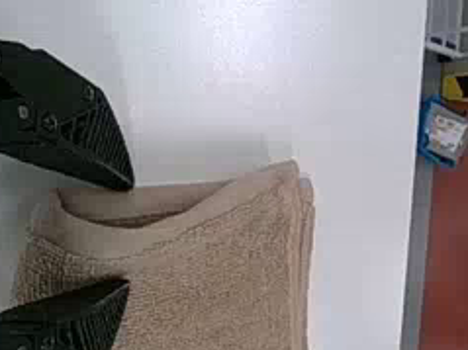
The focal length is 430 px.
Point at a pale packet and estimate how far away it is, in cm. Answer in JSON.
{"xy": [447, 133], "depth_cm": 178.5}
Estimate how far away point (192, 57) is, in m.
0.21
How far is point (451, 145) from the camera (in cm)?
180.7
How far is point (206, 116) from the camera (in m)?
0.23
